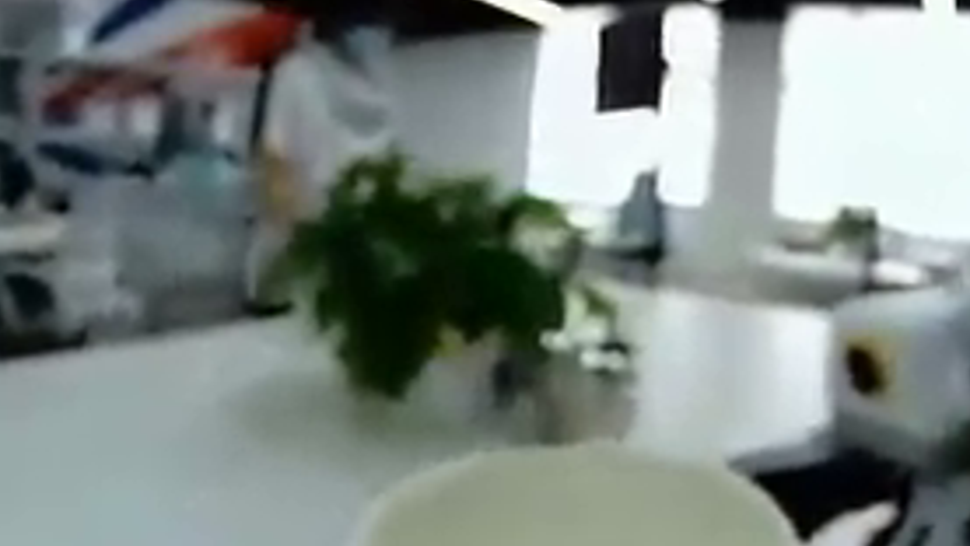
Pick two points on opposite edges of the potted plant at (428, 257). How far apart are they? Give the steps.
True size: about 33.0 cm
Opposite edges: (370, 157), (508, 393)
Apparent size = sqrt((508 - 370)^2 + (393 - 157)^2) = 273 px
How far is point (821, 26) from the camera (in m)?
5.18
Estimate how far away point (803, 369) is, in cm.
124.8
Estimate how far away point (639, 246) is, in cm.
243.7
